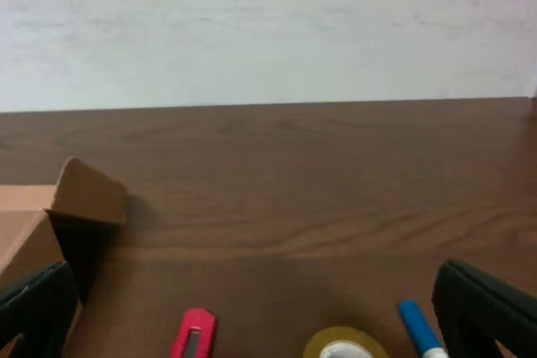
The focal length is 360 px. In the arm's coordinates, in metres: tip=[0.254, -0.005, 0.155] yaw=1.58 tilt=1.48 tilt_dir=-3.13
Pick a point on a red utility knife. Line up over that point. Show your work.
Red utility knife: at (195, 339)
Where the gripper would land: below the image
Offset right in the image ≈ -0.042 m
Offset up in the image ≈ 0.091 m
Image right, in the arm's axes = (cos(yaw), sin(yaw)) = (cos(1.58), sin(1.58)) = (-0.009, 1.000)
Image up, in the arm's axes = (-sin(yaw), cos(yaw)) = (-1.000, -0.009)
Move = offset right · image right + offset up · image up = -0.042 · (-0.009, 1.000) + 0.091 · (-1.000, -0.009) = (-0.091, -0.043) m
New position = tip + move = (0.254, -0.005) + (-0.091, -0.043) = (0.163, -0.048) m
Distance to move = √((-0.091)² + (-0.043)²) = 0.101 m
Lined up to begin with (within 0.02 m)? 0.101 ≥ 0.02, so no
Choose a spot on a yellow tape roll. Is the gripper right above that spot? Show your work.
Yellow tape roll: at (339, 341)
Where the gripper would land: below the image
Offset right in the image ≈ 0.057 m
Offset up in the image ≈ 0.080 m
Image right, in the arm's axes = (cos(yaw), sin(yaw)) = (cos(1.58), sin(1.58)) = (-0.009, 1.000)
Image up, in the arm's axes = (-sin(yaw), cos(yaw)) = (-1.000, -0.009)
Move = offset right · image right + offset up · image up = 0.057 · (-0.009, 1.000) + 0.080 · (-1.000, -0.009) = (-0.081, 0.056) m
New position = tip + move = (0.254, -0.005) + (-0.081, 0.056) = (0.173, 0.051) m
Distance to move = √((-0.081)² + 0.056²) = 0.098 m
Lined up (within 0.02 m)? 0.098 ≥ 0.02, so no
